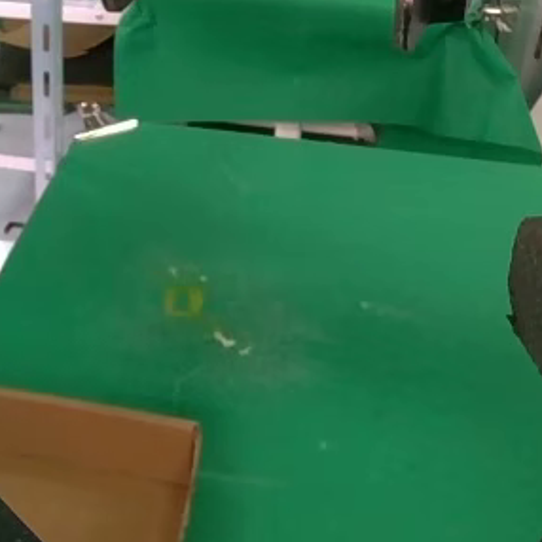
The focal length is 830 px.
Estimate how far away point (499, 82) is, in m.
1.317
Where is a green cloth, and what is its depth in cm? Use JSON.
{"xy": [256, 38], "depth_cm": 136.4}
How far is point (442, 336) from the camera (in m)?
0.660
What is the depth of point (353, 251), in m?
0.748
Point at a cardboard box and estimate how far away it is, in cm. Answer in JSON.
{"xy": [90, 465], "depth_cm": 53.8}
